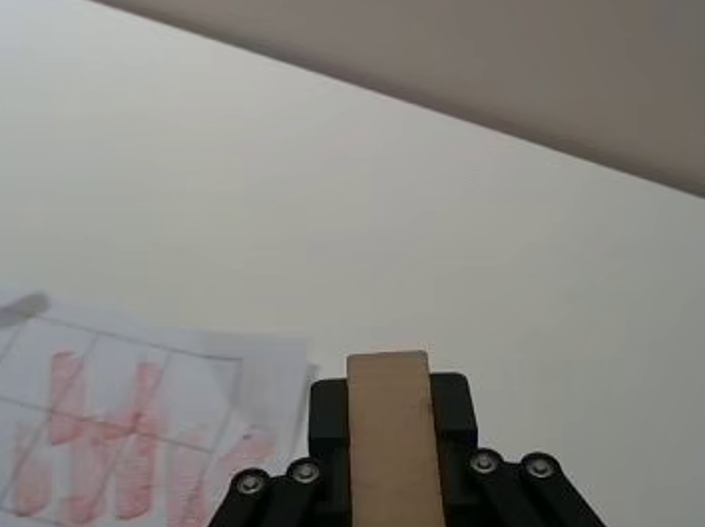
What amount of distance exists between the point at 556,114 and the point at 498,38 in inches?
1.99

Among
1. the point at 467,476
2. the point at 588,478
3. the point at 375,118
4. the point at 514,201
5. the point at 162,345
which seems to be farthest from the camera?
the point at 375,118

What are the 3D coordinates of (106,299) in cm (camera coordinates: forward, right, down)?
(34.1, -10.6, 1.5)

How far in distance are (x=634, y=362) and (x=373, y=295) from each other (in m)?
0.113

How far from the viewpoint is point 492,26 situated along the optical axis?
14.96 inches

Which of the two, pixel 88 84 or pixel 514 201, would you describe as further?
pixel 88 84

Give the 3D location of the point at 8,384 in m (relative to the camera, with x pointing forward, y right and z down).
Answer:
(0.314, -0.135, 0.047)

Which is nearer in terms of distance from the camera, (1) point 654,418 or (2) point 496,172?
(1) point 654,418

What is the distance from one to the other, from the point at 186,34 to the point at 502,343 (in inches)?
10.53

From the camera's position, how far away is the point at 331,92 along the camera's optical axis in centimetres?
43.3

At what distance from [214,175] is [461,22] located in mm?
146

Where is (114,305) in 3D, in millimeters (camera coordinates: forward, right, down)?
(340, -102, 17)

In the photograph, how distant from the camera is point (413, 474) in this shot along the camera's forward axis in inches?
5.85

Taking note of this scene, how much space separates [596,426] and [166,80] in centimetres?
28.7

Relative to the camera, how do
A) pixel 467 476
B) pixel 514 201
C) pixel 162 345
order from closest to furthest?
pixel 467 476
pixel 162 345
pixel 514 201

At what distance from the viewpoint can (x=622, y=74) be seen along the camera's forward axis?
0.366 meters

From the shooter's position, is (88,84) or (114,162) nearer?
(114,162)

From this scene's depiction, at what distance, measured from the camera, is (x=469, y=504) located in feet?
0.472

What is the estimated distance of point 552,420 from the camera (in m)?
0.312

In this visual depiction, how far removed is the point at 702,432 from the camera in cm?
31.0

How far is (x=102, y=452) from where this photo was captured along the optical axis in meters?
0.297

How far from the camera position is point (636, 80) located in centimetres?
36.5
